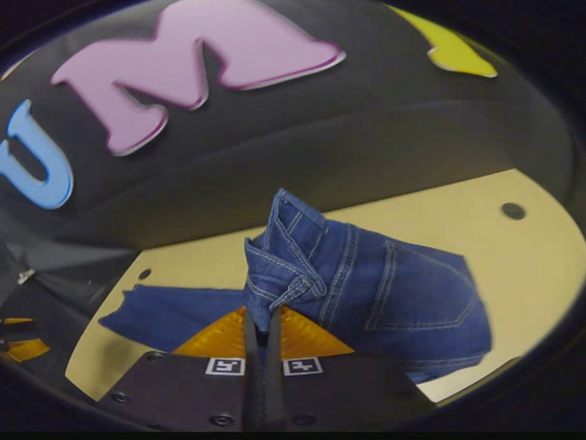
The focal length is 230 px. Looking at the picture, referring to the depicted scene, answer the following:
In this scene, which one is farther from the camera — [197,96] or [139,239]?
[139,239]

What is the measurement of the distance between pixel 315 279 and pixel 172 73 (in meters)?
0.351

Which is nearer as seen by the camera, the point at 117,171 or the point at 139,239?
the point at 117,171

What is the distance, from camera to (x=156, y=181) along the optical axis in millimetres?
365

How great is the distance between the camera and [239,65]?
0.238m

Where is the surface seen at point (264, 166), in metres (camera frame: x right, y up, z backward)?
(-0.046, 0.102, -0.365)

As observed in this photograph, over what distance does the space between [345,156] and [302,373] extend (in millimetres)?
353

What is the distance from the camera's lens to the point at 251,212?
1.454ft

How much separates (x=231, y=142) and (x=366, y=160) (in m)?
0.226

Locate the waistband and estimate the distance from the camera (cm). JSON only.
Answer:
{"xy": [286, 283], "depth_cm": 13.9}

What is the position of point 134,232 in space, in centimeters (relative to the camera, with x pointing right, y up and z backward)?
(-37.4, -3.3, -44.1)

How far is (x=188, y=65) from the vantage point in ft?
0.736

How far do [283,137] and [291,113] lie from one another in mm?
47

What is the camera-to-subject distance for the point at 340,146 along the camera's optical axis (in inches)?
13.47

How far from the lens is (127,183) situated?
0.357 metres

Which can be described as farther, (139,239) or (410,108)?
(139,239)

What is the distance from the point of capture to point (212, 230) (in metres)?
0.471

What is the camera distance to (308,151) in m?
0.347
